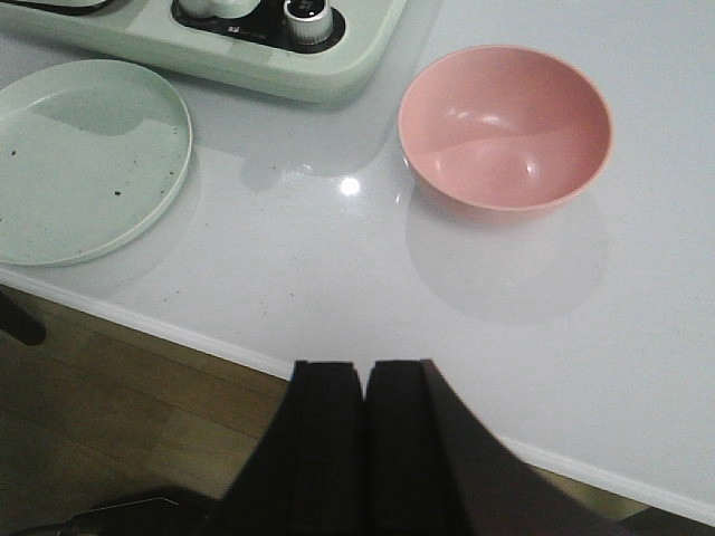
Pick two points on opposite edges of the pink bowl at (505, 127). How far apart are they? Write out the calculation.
Physical size ≈ 13.4 cm
Opposite edges: (399, 128), (610, 128)
Size in pixels = 610 - 399 = 211 px
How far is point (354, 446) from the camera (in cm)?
8.5
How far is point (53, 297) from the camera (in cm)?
37.9
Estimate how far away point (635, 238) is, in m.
0.373
